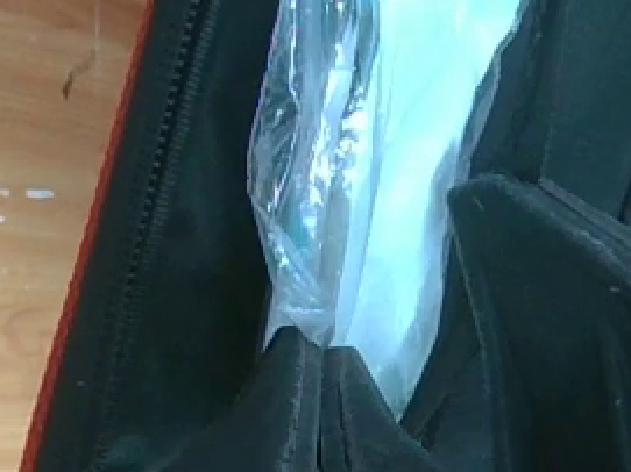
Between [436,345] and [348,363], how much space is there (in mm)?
48

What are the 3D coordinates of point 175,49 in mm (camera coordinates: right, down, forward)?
(-20, -26, 143)

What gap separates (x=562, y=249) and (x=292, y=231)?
47mm

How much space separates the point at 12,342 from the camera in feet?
0.977

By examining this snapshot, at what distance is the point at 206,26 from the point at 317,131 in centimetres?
2.2

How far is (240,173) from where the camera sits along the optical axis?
0.160m

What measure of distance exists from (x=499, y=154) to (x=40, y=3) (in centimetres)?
15.1

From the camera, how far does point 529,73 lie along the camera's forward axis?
17.3 cm

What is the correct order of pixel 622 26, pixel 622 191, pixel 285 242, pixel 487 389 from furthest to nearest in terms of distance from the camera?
pixel 622 191 → pixel 622 26 → pixel 487 389 → pixel 285 242

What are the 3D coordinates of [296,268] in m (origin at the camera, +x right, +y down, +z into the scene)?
(-0.003, 0.005, 0.148)

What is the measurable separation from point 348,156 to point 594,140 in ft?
0.490

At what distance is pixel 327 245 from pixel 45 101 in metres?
0.158

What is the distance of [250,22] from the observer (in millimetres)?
151

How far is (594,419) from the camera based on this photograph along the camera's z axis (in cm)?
16.5

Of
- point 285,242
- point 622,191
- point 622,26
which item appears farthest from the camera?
point 622,191

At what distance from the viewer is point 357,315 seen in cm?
15.4

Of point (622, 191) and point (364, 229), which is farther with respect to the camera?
point (622, 191)

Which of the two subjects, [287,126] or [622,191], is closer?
[287,126]

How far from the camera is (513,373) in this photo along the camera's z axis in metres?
0.176

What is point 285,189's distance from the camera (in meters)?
0.148

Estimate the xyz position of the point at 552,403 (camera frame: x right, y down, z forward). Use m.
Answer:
(0.040, 0.029, 0.171)

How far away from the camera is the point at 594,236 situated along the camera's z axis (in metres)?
0.165

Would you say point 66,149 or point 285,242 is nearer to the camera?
point 285,242
